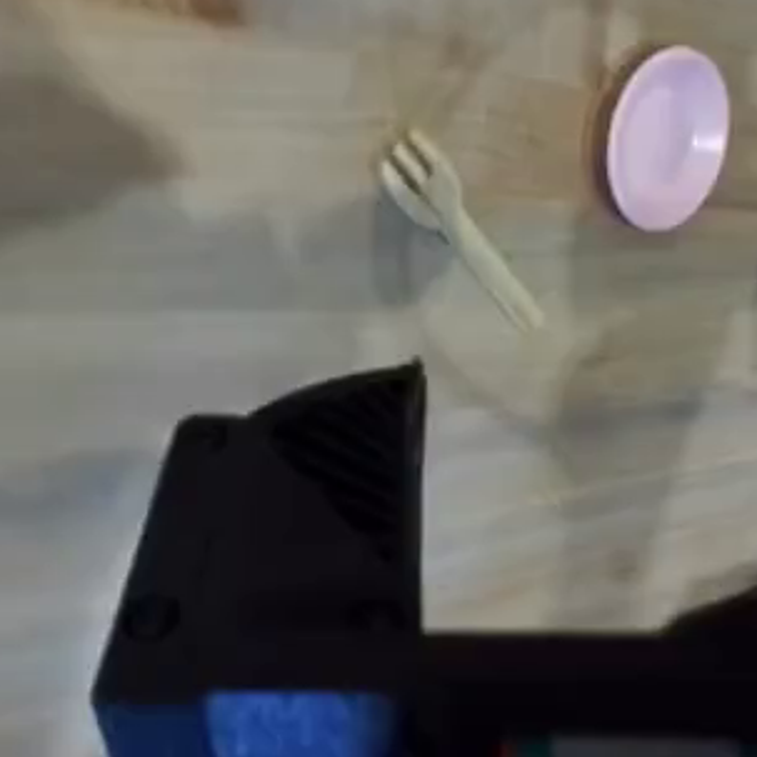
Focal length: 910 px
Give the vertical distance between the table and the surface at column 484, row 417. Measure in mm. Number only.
0
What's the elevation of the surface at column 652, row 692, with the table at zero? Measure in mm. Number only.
231
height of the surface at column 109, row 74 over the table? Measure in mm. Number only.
0
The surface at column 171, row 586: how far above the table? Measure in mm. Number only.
191
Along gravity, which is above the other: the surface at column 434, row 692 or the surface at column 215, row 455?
surface at column 434, row 692
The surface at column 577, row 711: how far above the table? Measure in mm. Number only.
228
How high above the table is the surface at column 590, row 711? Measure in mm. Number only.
228
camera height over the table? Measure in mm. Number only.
268
